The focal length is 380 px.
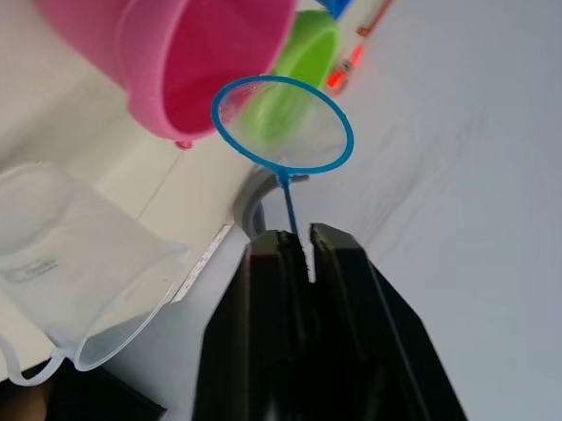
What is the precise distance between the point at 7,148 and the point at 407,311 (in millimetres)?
253

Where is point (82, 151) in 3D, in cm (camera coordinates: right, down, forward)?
(-14.7, -4.4, 27.2)

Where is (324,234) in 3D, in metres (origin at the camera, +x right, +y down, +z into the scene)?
(0.009, 0.005, 0.082)

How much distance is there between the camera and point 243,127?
185 millimetres

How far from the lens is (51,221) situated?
0.230m

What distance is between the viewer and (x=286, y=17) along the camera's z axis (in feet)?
0.660

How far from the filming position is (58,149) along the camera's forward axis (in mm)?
254

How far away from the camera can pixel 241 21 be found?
0.206 m

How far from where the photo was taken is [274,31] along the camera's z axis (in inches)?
8.06

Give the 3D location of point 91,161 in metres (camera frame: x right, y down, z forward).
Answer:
(-0.146, -0.038, 0.283)

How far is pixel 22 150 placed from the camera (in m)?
0.232

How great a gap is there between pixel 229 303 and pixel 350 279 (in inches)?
0.88

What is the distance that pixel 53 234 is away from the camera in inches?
8.91

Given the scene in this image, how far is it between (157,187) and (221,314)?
0.360 metres

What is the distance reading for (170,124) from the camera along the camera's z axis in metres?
0.172
